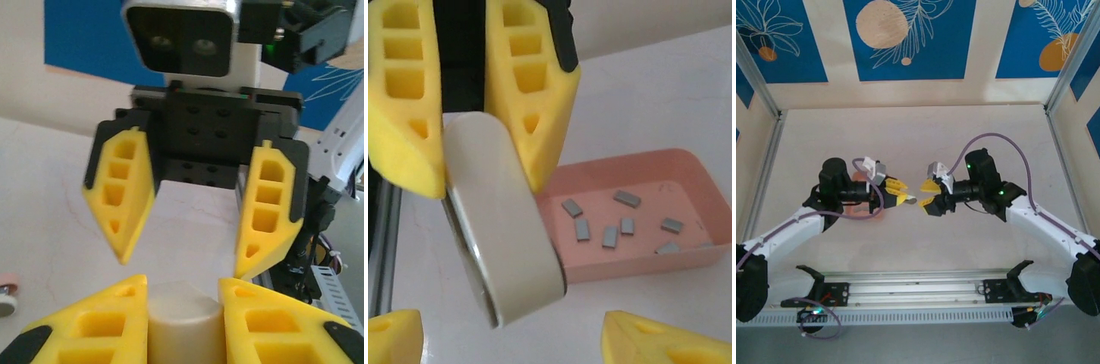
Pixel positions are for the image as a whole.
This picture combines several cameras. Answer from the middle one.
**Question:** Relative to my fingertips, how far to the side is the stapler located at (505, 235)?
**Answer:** left 0.2 centimeters

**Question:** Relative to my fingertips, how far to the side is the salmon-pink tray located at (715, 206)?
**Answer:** right 19.8 centimeters

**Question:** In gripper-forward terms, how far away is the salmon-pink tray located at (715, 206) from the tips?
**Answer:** 22.2 centimeters

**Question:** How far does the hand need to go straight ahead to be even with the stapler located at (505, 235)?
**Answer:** 1.1 centimeters

